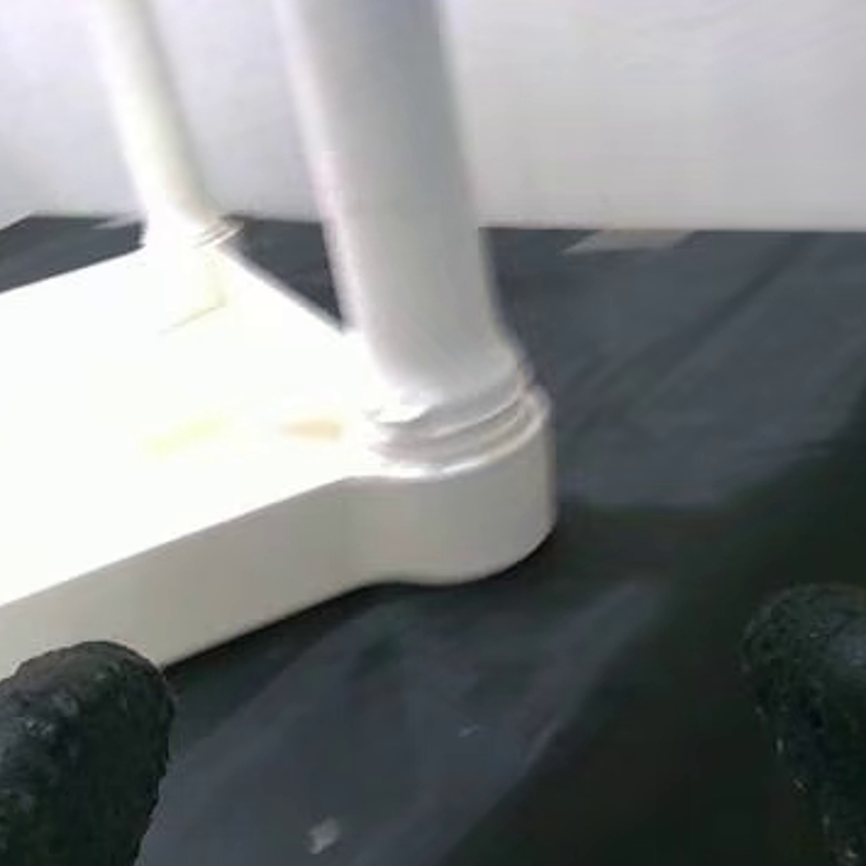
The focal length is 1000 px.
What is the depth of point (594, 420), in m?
0.367
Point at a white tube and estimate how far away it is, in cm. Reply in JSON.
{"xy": [364, 54], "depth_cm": 22.1}
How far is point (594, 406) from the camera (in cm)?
37.7
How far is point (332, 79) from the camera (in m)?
0.224
